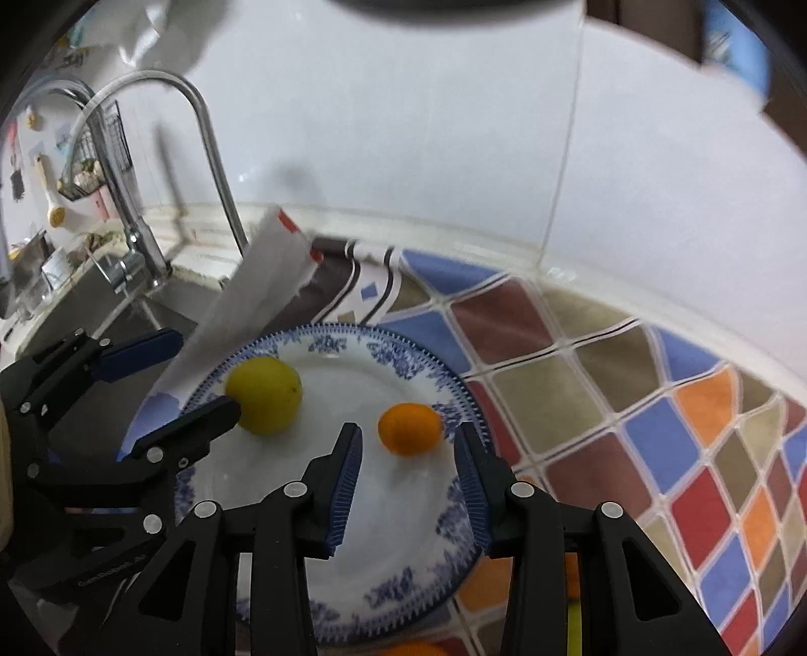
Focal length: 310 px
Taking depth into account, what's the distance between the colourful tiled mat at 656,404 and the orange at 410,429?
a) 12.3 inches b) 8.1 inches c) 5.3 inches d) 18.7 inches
b

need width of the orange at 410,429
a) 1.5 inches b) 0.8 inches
a

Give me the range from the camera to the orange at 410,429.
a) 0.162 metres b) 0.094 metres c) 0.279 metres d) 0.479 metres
a

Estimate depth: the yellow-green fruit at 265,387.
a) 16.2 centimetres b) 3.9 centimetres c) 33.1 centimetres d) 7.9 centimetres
a

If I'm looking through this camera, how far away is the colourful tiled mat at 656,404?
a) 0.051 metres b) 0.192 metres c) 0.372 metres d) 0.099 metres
b

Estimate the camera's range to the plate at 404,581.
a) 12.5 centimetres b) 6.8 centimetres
a

